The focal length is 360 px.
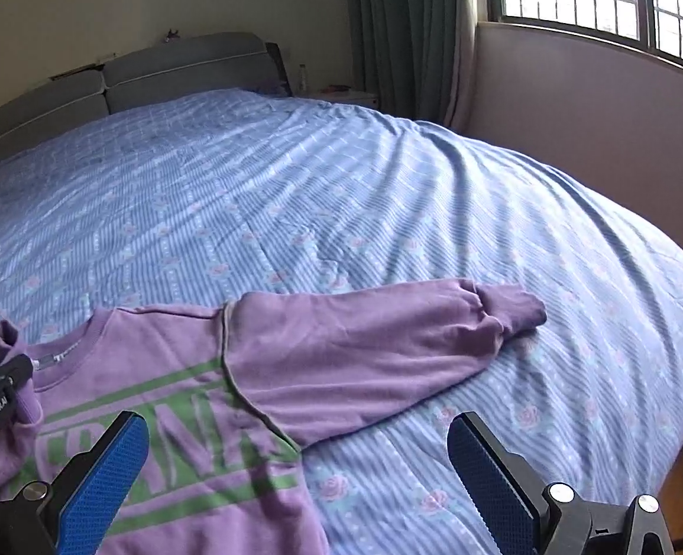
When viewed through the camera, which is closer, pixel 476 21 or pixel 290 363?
pixel 290 363

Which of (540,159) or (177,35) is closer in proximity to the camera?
(540,159)

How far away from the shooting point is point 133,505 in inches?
7.04

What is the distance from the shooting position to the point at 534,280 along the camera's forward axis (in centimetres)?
36.6

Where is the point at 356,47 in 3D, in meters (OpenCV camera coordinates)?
(0.141, -1.525, 2.072)

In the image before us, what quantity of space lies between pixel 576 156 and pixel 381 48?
1262 mm

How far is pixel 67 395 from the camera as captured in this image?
0.784 feet

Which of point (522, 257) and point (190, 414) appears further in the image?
point (522, 257)

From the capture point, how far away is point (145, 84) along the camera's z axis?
55.96 inches

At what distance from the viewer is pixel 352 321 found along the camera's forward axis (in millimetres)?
309

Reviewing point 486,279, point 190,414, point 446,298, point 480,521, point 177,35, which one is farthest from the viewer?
point 177,35

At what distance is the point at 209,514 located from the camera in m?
0.180

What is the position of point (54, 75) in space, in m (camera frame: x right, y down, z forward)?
(-1.504, -1.170, 1.298)

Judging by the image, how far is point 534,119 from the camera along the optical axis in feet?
4.284

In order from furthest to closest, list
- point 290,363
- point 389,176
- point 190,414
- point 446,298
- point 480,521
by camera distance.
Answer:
point 389,176 → point 446,298 → point 290,363 → point 190,414 → point 480,521

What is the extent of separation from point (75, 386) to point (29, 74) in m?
2.123

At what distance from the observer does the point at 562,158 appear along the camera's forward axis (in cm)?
124.8

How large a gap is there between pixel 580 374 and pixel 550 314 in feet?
0.245

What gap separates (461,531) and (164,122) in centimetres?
145.3

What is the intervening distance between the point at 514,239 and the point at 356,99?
6.455ft

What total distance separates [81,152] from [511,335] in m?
1.390

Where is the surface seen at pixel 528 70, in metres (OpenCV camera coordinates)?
(0.825, -0.891, 1.231)

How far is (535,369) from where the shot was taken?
277 mm
